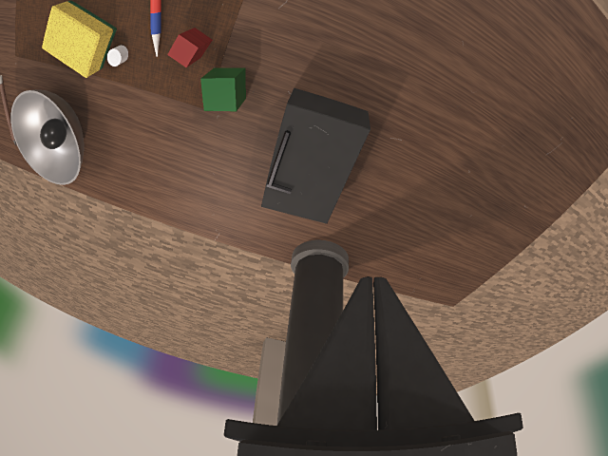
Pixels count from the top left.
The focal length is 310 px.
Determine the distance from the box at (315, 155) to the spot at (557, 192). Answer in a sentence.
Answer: From the box at (315, 155) to the spot at (557, 192) it is 35.1 centimetres.
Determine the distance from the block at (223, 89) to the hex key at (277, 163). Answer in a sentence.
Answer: From the block at (223, 89) to the hex key at (277, 163) it is 9.2 centimetres.
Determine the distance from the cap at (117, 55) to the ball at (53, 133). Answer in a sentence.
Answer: From the cap at (117, 55) to the ball at (53, 133) it is 15.4 centimetres.
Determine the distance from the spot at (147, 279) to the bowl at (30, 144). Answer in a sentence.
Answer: From the spot at (147, 279) to the bowl at (30, 144) it is 241.4 centimetres.
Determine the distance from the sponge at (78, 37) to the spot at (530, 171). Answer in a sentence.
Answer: From the sponge at (78, 37) to the spot at (530, 171) it is 56.2 centimetres.
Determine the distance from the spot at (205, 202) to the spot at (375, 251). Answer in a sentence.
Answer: From the spot at (205, 202) to the spot at (375, 251) it is 26.2 centimetres.
